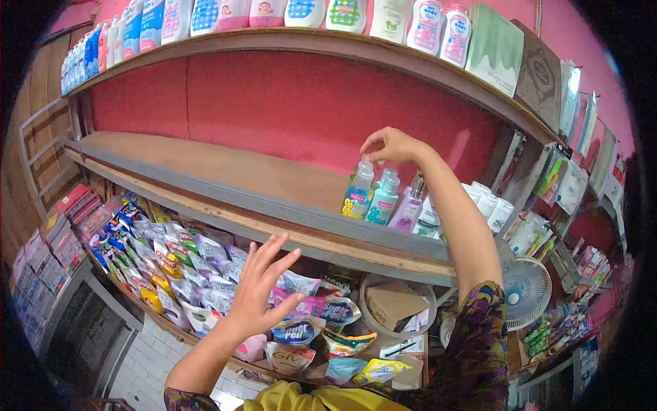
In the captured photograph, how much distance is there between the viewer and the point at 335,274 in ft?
2.570

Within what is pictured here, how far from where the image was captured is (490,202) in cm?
33.4

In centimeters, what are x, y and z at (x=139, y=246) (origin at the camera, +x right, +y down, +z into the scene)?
(-68.8, 15.7, 56.9)

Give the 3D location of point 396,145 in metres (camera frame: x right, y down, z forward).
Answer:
(0.130, -0.101, 0.328)

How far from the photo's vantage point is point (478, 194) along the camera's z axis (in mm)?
338

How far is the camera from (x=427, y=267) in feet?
1.220

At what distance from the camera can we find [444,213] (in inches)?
10.80

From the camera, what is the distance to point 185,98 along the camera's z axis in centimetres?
56.3

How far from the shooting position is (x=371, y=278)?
2.088 ft

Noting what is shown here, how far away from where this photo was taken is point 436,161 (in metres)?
0.282

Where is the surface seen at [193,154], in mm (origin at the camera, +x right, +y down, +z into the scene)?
(-394, -158, 552)

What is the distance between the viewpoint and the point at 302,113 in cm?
57.9
